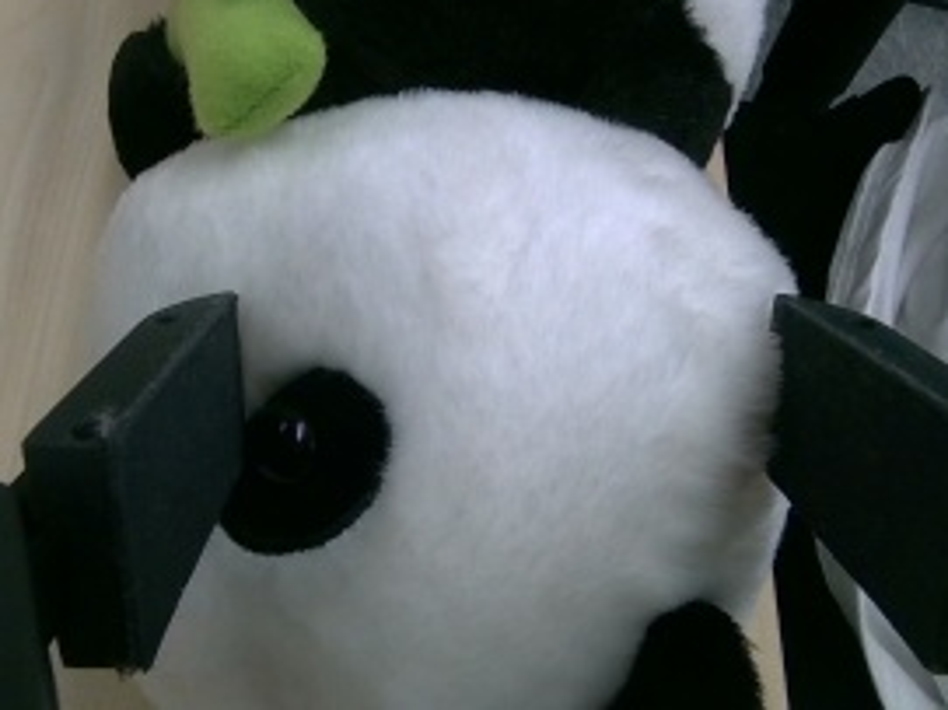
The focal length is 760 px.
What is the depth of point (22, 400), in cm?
20.1
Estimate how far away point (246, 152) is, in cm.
11.4
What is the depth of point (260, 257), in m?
0.100
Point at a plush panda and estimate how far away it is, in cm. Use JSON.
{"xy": [491, 543], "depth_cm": 8.6}
